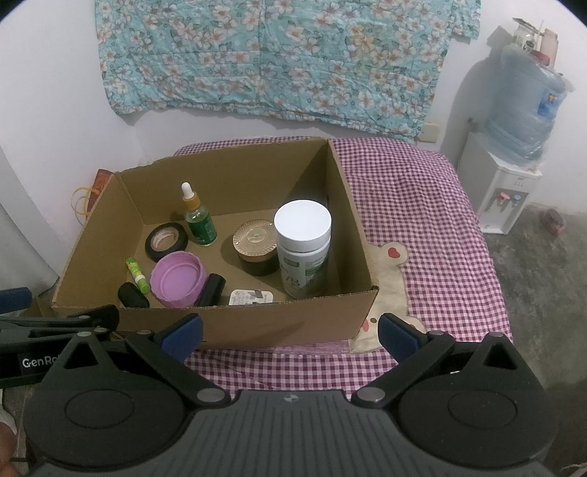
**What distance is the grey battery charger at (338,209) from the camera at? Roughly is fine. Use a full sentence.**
I'd need a view that shows the grey battery charger, and this one doesn't.

**Between the spot at pixel (436,135) and the spot at pixel (326,170), what's closest to the camera? Use a full sentence.**
Between the spot at pixel (326,170) and the spot at pixel (436,135), the nearer to the camera turns out to be the spot at pixel (326,170).

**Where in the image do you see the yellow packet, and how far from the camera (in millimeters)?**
I can't spot any yellow packet.

